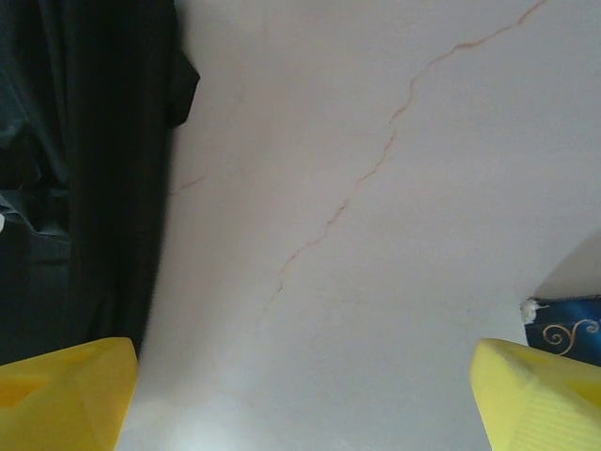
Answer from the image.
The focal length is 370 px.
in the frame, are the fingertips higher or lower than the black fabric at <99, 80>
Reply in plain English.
The fingertips are lower in the frame.
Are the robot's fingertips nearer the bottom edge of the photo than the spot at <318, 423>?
No.
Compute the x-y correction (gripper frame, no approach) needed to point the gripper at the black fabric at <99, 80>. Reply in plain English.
Move the gripper 5.7 in left and 1.9 in up.
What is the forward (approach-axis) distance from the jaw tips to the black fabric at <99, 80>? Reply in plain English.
8.1 in from the fingertips.
